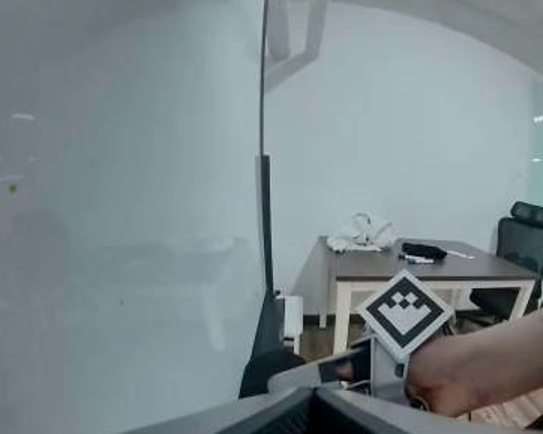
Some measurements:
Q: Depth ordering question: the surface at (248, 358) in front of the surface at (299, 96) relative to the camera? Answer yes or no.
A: yes
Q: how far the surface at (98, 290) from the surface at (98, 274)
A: 6 millimeters
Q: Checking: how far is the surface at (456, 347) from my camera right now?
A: 124 millimeters
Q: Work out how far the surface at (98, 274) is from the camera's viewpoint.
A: 69 millimeters
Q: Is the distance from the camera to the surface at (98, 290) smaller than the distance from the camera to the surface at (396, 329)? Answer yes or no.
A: yes
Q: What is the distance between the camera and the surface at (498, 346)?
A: 106 millimeters
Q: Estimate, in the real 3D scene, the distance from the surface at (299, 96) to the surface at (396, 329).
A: 1682 millimeters
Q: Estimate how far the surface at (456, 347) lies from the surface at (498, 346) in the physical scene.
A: 37 millimeters
